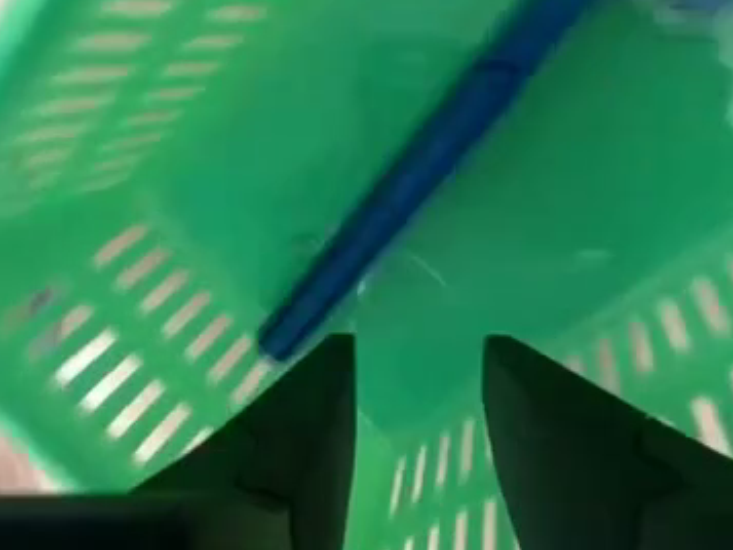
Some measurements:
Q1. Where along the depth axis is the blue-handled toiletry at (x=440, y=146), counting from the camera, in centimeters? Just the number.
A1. 11.5

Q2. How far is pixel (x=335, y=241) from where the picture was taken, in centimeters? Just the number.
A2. 13.1

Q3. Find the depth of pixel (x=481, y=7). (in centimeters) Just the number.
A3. 11.1

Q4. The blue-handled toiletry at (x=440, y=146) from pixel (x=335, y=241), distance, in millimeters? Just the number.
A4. 29

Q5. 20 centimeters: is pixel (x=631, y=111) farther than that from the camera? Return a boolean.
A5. false

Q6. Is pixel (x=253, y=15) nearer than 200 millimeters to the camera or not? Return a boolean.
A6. true

